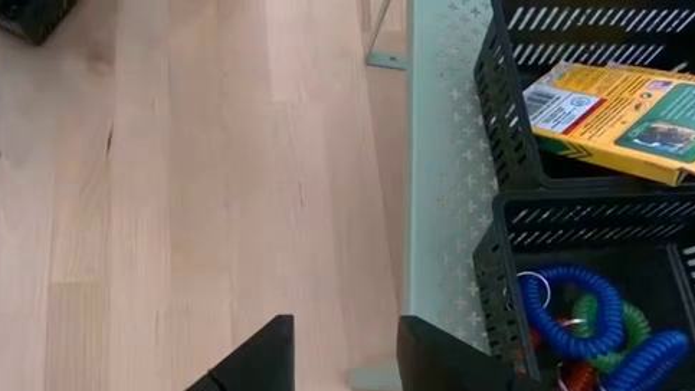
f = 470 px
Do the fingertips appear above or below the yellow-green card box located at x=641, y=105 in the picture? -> below
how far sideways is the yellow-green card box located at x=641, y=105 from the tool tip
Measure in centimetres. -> 16.2 cm to the right
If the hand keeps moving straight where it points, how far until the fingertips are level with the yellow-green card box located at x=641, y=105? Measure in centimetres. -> 15.7 cm
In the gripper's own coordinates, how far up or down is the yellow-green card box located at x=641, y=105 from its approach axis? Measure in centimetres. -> 4.5 cm up
